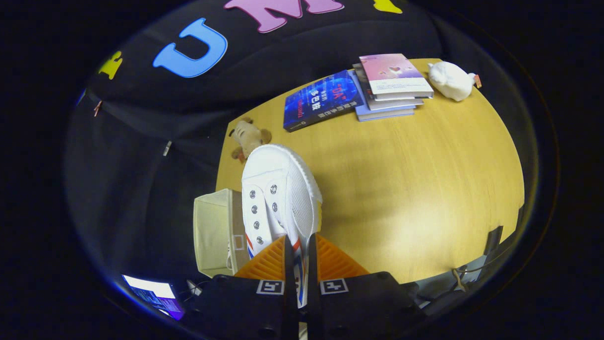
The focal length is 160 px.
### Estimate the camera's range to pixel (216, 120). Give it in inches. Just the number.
35.2

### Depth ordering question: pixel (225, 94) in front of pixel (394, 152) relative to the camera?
No

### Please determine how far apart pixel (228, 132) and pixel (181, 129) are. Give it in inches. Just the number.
15.3

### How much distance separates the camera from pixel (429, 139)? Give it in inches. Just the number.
11.9

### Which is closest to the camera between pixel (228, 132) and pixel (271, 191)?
pixel (271, 191)

